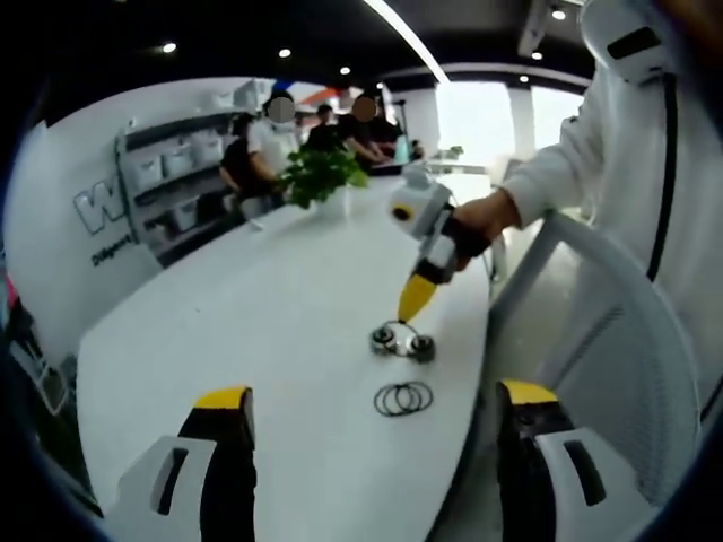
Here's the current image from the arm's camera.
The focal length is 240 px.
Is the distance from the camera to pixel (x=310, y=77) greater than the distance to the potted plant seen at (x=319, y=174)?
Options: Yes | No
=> Yes
